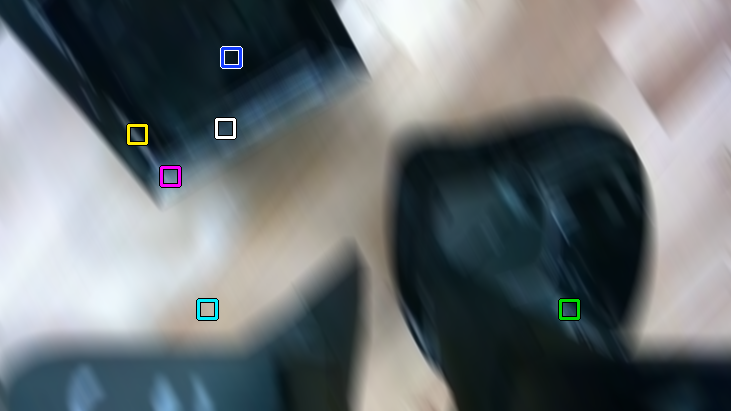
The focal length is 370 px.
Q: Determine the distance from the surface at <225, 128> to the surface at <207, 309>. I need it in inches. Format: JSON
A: {"estimate_in": 2}
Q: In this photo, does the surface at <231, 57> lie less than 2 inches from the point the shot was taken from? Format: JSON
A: {"estimate": false}
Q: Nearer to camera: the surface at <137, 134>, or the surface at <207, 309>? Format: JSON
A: {"estimate": "surface at <137, 134>"}
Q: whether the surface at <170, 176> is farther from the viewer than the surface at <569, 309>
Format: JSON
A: {"estimate": false}
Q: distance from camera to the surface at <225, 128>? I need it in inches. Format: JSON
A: {"estimate_in": 4}
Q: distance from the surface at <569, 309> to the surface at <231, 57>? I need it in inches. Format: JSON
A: {"estimate_in": 5}
